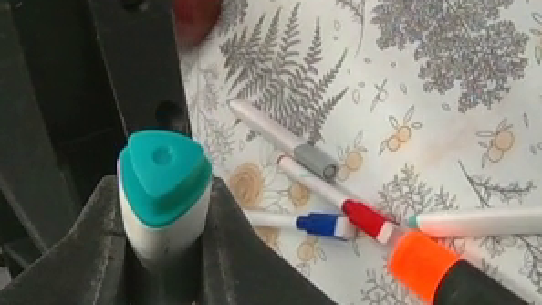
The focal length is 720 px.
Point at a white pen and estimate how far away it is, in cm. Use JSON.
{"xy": [261, 125], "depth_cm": 48.6}
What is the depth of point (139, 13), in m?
0.187
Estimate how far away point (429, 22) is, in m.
0.408
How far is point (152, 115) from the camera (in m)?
0.189
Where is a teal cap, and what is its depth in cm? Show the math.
Position in the image: (165, 170)
Edges: (143, 131), (184, 213)
Apparent size = sqrt((184 - 143)**2 + (213 - 131)**2) = 92 px
Actual size ~ 1.4 cm
Depth = focal length * actual size / apparent size = 720 * 1.4 / 92 = 11.0 cm
